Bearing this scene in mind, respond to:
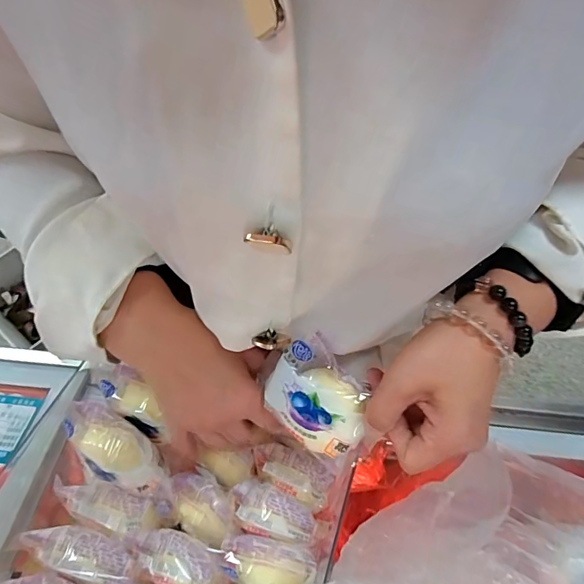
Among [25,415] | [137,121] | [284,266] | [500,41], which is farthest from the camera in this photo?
[25,415]

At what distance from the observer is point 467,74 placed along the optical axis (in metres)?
0.157

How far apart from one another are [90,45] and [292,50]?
0.089m

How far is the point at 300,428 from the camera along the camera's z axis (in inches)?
11.84

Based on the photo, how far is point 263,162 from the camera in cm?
18.0

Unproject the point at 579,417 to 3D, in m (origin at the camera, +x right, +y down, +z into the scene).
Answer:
(0.394, 0.172, 0.590)

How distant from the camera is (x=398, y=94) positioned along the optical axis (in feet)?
0.521

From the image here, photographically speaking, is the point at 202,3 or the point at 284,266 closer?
the point at 202,3

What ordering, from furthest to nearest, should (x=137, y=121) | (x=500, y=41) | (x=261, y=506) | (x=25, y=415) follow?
(x=25, y=415) → (x=261, y=506) → (x=137, y=121) → (x=500, y=41)

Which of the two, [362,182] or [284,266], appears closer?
[362,182]

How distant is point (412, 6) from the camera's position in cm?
14.3

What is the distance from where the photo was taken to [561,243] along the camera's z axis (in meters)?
0.264

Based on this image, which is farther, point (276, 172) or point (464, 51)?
point (276, 172)

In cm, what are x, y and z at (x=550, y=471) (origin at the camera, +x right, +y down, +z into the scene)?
(25.9, 18.0, 43.2)

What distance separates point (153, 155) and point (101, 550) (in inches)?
12.21

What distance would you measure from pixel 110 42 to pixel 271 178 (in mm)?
82

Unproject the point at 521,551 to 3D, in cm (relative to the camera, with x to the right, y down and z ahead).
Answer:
(18.7, 21.2, 35.0)

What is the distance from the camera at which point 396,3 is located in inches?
5.62

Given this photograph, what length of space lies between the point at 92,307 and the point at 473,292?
24.0 cm

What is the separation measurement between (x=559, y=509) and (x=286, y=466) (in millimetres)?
265

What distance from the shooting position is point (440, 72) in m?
0.156

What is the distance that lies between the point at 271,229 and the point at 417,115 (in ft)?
0.254

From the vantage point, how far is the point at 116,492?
36.2cm
